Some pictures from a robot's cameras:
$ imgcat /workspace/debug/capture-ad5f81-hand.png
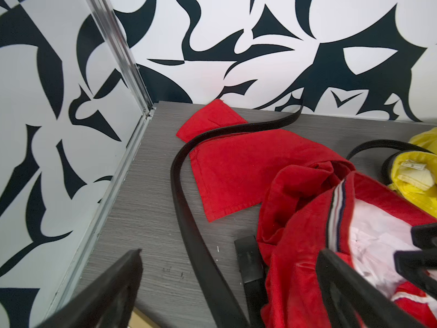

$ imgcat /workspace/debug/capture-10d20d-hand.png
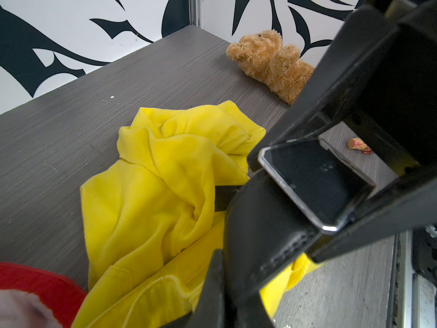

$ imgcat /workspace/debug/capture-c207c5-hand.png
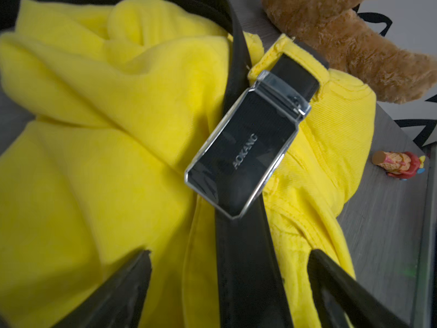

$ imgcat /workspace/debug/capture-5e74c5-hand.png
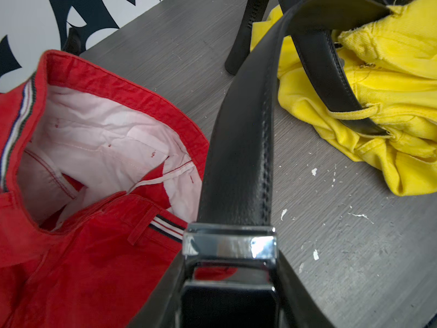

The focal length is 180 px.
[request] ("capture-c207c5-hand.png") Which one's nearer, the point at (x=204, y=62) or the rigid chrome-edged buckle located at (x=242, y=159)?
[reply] rigid chrome-edged buckle located at (x=242, y=159)
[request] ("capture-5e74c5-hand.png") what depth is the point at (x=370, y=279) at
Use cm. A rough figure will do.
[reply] 22
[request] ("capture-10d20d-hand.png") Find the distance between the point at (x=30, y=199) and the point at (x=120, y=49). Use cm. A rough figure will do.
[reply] 41
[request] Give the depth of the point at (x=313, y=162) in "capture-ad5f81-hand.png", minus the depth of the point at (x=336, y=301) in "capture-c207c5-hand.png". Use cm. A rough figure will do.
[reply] 27
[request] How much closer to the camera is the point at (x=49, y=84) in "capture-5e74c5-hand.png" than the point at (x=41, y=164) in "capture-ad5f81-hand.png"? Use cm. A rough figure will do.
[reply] 13
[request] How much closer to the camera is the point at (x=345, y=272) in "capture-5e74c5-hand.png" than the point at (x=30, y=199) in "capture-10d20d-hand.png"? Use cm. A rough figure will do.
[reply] 6
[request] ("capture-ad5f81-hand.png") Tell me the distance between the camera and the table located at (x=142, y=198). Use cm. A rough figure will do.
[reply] 42
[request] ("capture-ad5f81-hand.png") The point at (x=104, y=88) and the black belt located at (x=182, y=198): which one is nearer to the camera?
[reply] black belt located at (x=182, y=198)
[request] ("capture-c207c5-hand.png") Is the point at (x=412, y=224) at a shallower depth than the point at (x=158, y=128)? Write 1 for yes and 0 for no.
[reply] 0
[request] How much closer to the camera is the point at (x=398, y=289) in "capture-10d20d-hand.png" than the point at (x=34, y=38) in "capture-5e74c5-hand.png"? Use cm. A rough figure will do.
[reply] 12
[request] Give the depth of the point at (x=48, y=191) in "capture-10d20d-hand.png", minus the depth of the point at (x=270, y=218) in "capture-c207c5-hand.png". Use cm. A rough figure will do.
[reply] 19
